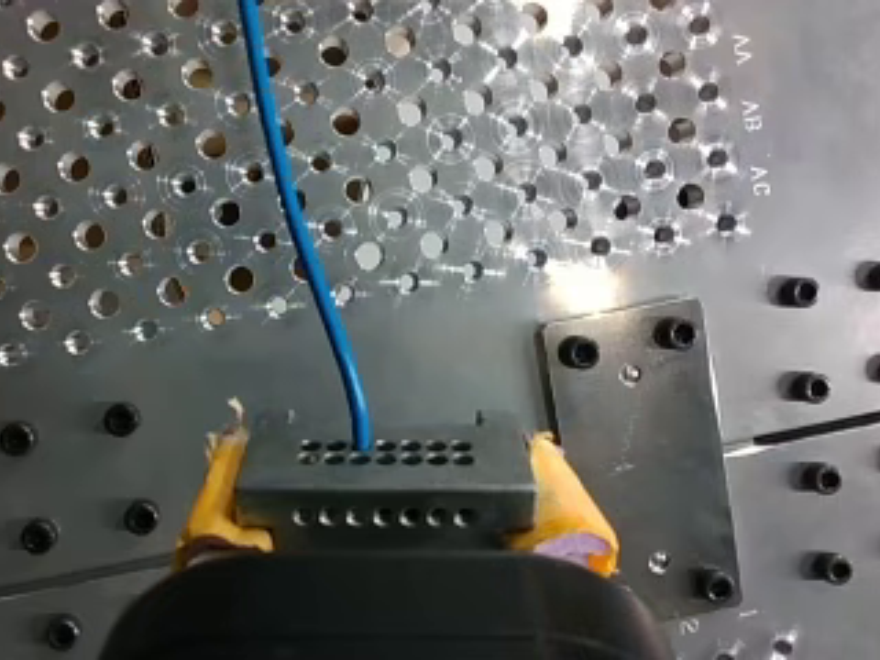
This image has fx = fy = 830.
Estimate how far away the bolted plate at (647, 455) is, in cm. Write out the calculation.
Physical size ~ 9.8 cm
Edges: (618, 312), (665, 617)
Size in the image = sqrt((665 - 618)**2 + (617 - 312)**2) = 309 px
Distance from the camera = focal length * physical size / size in the image = 830 * 9.8 / 309 = 26.3 cm
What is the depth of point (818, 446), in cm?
26.8
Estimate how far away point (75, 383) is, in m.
0.248
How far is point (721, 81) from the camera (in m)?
0.254
